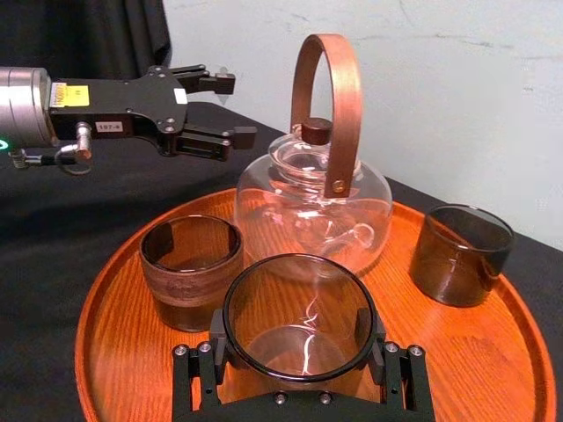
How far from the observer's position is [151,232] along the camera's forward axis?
0.252 metres

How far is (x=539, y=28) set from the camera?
31.6 centimetres

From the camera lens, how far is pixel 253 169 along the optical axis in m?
0.303

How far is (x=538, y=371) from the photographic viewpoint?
0.722 ft

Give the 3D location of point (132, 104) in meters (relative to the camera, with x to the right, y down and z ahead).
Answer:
(-0.117, -0.087, 0.266)

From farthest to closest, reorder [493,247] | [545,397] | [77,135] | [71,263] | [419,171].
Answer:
[419,171] → [71,263] → [493,247] → [77,135] → [545,397]

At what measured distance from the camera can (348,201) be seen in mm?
262

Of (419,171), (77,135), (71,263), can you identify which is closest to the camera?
(77,135)

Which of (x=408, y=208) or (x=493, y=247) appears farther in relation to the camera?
(x=408, y=208)

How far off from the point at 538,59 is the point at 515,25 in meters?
0.040

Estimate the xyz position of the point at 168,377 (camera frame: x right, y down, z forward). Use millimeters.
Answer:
(-72, 102, 216)

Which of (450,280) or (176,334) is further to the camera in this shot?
(450,280)

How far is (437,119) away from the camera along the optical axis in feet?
1.357

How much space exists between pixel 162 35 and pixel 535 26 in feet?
2.543

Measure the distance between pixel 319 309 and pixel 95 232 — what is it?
0.267m

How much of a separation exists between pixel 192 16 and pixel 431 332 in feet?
2.539

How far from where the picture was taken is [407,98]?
434 millimetres

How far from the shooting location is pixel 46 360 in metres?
0.227

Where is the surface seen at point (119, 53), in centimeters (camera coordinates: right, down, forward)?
(-39.1, -38.9, 81.7)

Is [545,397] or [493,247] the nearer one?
[545,397]

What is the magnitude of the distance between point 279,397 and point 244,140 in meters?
0.206

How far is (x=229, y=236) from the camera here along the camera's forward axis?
26.3cm

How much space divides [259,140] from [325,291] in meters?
0.443
